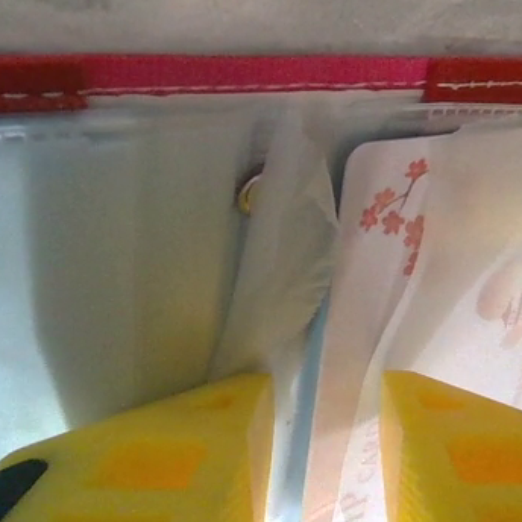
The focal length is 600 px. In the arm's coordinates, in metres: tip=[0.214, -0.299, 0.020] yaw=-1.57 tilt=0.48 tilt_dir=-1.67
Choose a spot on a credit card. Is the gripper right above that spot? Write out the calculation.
Credit card: pixel (475, 257)
Going straight down, the gripper lands at: (312, 386)
Gap right in the picture ≈ 0.031 m
Gap up in the picture ≈ 0.015 m
Picture right, in the arm's axes = (cos(yaw), sin(yaw)) = (cos(-1.57), sin(-1.57)) = (0.001, -1.000)
Picture up, in the arm's axes = (-sin(yaw), cos(yaw)) = (1.000, 0.001)
Move = gap right * picture right + gap up * picture up = 0.031 * (0.001, -1.000) + 0.015 * (1.000, 0.001) = (0.015, -0.031) m
New position = tip + move = (0.214, -0.299) + (0.015, -0.031) = (0.229, -0.330) m
Distance to move = sqrt(0.015^2 + (-0.031)^2) = 0.034 m
Lined up (within 0.02 m)? 0.034 >= 0.02, so no
